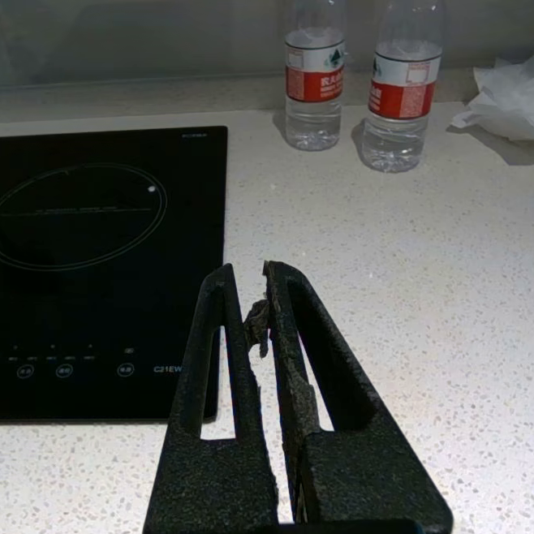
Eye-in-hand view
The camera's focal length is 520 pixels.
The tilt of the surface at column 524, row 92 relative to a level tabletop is 6 degrees.
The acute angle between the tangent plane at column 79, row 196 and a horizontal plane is 0 degrees.
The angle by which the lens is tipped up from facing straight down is 48 degrees.
